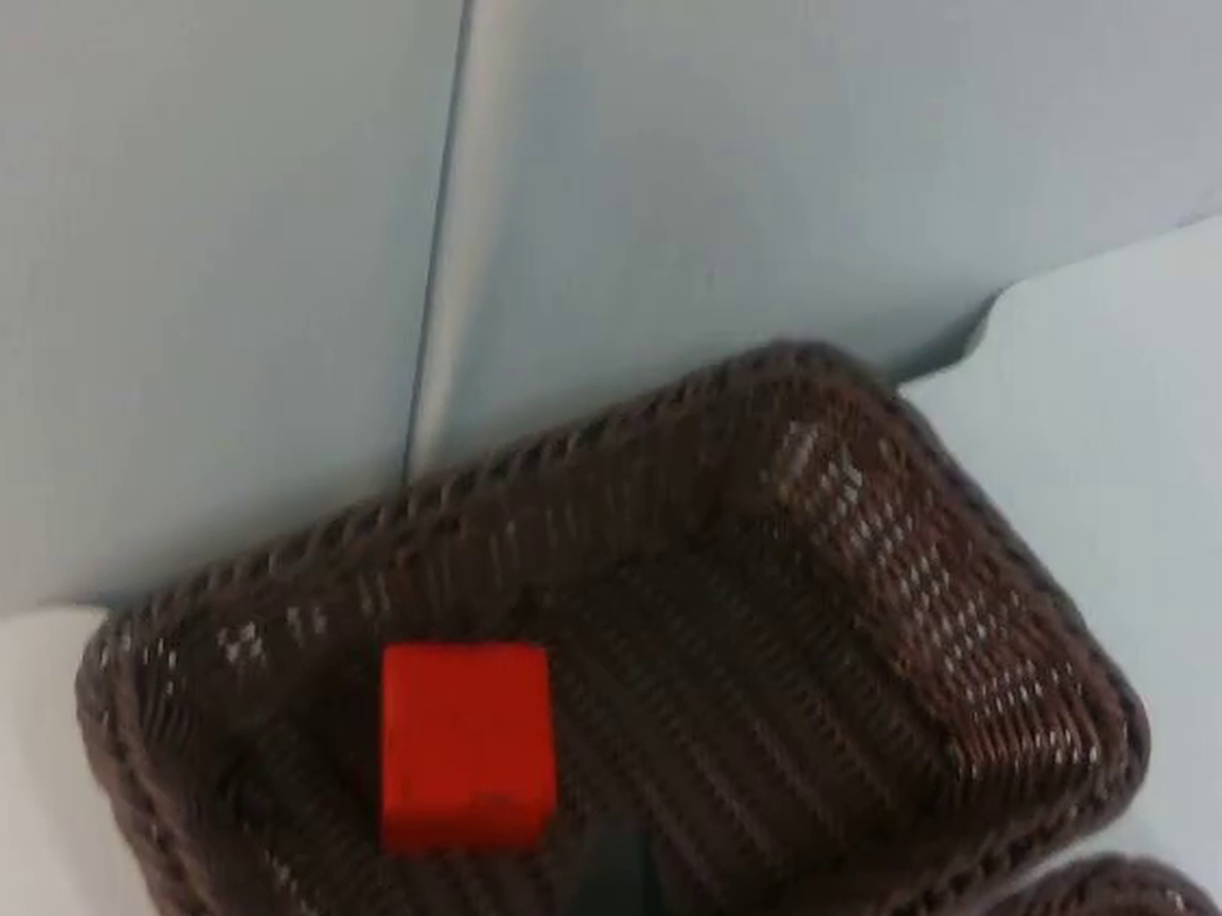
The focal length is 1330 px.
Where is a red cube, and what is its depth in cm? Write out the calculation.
Location: (467, 706)
Edges: (468, 645), (468, 847)
Apparent size = 847 - 645 = 202 px
Actual size: about 6.2 cm
Depth = focal length * actual size / apparent size = 1330 * 6.2 / 202 = 40.8 cm
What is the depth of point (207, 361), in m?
0.379
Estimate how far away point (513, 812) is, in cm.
38.1
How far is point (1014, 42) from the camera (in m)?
0.432
